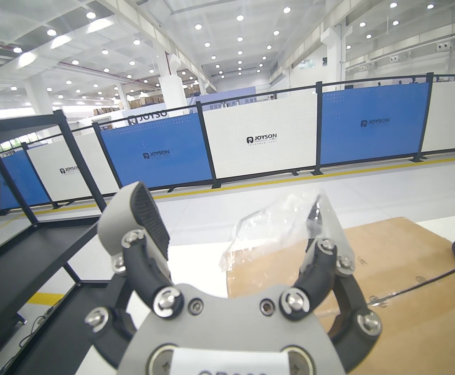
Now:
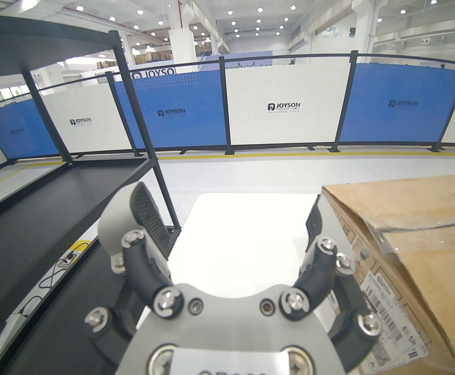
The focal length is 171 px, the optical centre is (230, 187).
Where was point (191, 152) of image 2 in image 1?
[179, 189]
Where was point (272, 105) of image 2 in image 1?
[250, 138]
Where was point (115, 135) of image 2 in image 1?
[104, 180]
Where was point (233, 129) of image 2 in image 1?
[216, 164]
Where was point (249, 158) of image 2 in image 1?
[235, 190]
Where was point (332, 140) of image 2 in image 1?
[313, 163]
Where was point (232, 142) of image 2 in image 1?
[217, 176]
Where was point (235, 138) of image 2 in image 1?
[219, 172]
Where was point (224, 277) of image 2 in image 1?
hidden
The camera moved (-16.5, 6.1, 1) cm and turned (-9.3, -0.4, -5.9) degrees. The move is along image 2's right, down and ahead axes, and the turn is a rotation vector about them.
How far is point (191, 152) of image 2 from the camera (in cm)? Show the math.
Match in image 1: (179, 189)
Lens distortion: small
Corrected for the turn = (179, 189) rotated by (9.3, 0.4, 5.9) degrees = (181, 156)
Disparity in x = 181 - 191 = -10 px
Pixels from centre = 181 - 230 = -49 px
Depth = (focal length * move right - pixels from centre * move ahead) / disparity = (171 * (-16.5) - (-49) * 1) / (-10) = (-2821.5 - (-49)) / (-10) = -2772.5 / (-10) = 277.2 cm
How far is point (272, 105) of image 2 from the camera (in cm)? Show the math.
Match in image 1: (250, 138)
Lens distortion: small
Corrected for the turn = (250, 138) rotated by (9.3, 0.4, 5.9) degrees = (259, 109)
Disparity in x = 259 - 272 = -13 px
Pixels from centre = 259 - 230 = 29 px
Depth = (focal length * move right - pixels from centre * move ahead) / disparity = (171 * (-16.5) - 29 * 1) / (-13) = (-2821.5 - 29) / (-13) = -2850.5 / (-13) = 219.3 cm
